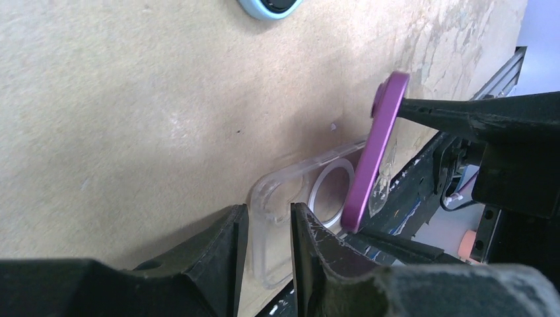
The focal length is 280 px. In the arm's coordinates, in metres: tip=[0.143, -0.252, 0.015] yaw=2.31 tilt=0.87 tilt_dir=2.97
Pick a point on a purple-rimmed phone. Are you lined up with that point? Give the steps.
Purple-rimmed phone: pixel (389, 94)
Spot straight below the gripper: (256, 201)
Error right in the picture: about 0.026 m
Error up in the picture: about 0.061 m
Picture right, in the arm's axes = (cos(yaw), sin(yaw)) = (cos(2.31), sin(2.31)) = (-0.674, 0.739)
Picture up, in the arm's axes = (-sin(yaw), cos(yaw)) = (-0.739, -0.674)
Move = error right * picture right + error up * picture up = 0.026 * (-0.674, 0.739) + 0.061 * (-0.739, -0.674) = (-0.063, -0.022) m
Goal = tip + move = (0.143, -0.252) + (-0.063, -0.022) = (0.080, -0.274) m
Length of the move = sqrt((-0.063)^2 + (-0.022)^2) = 0.067 m
Lined up (within 0.02 m)? 0.067 >= 0.02, so no
